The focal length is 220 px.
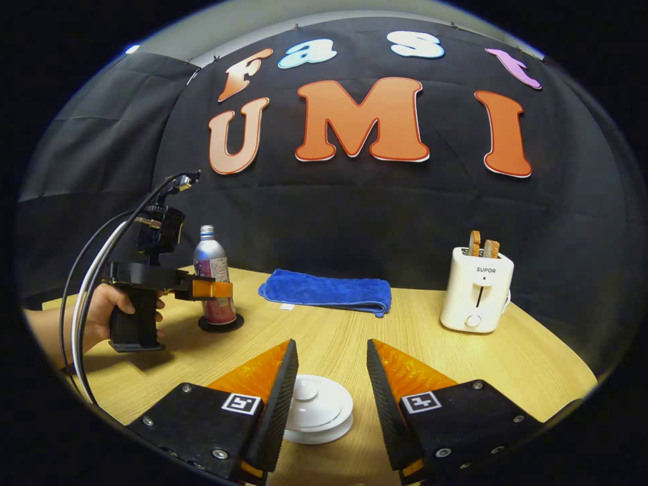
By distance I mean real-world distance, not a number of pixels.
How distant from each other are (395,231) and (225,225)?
1.867 ft

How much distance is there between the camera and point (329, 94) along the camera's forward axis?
1.621 ft

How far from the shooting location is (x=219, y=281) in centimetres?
30.5

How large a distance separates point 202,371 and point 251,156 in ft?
2.145

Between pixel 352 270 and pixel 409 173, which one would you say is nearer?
pixel 409 173

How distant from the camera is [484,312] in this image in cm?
28.2

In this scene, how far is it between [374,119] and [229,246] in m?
0.667

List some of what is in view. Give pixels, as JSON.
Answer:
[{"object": "teacup lid", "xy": [317, 408]}]

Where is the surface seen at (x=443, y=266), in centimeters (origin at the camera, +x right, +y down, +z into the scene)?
(32.2, 7.1, 51.4)

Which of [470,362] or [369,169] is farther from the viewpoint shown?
[369,169]

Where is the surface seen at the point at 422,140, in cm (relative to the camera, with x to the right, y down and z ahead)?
(24.7, -29.7, 45.2)

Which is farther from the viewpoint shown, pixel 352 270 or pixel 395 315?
pixel 352 270

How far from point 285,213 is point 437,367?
57.0 cm

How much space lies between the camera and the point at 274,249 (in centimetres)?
67.1

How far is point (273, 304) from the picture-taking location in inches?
19.01

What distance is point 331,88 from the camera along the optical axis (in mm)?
488

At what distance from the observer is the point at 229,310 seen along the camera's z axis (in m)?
0.339

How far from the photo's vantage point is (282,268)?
681mm
